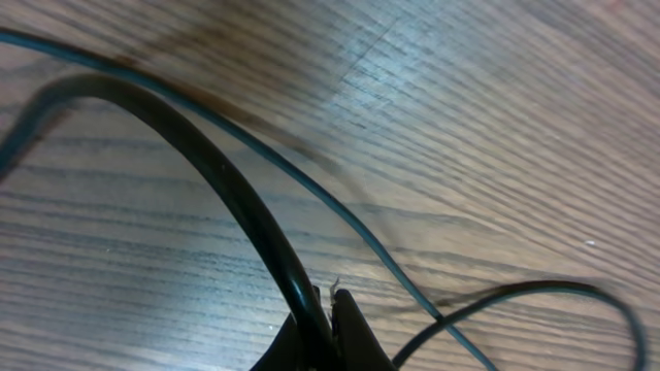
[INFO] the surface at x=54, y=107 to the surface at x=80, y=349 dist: 11 cm
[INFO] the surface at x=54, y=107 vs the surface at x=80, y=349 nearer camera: The surface at x=54, y=107
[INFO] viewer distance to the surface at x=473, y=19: 12 cm
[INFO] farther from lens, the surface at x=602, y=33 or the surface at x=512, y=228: The surface at x=512, y=228
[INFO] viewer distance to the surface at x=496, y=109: 14 cm
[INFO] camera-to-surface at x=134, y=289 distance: 14 cm
